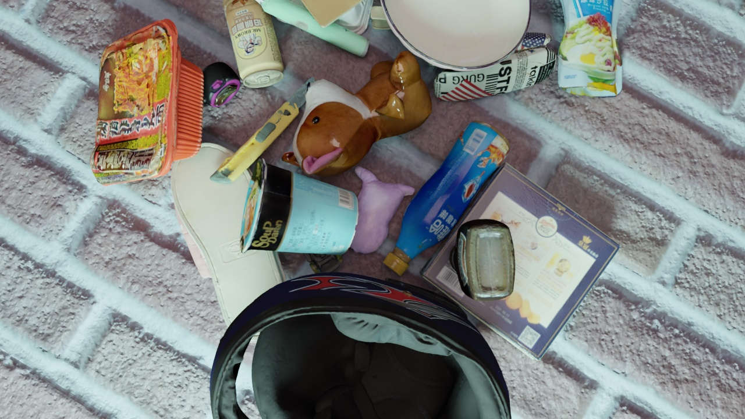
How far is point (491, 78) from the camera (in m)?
0.667
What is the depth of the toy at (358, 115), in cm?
66.0
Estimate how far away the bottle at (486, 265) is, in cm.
56.8
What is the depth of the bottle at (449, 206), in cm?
68.3
